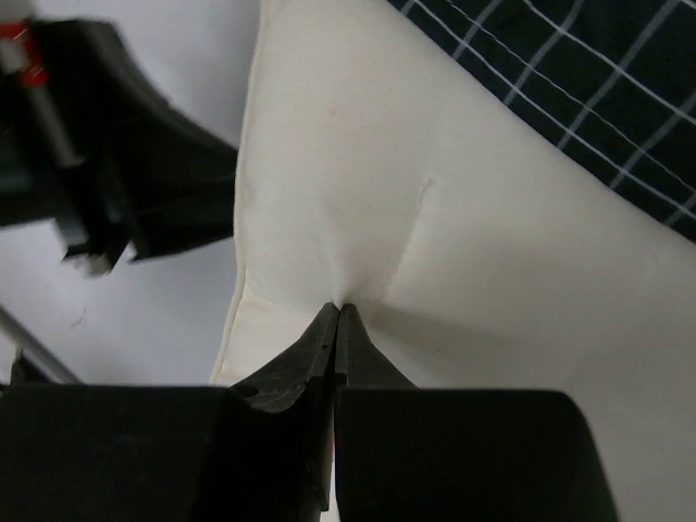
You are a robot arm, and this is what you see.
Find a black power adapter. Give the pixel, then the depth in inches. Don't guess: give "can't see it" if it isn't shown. can't see it
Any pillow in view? yep
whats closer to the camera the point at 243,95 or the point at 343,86 The point at 343,86, it seems.
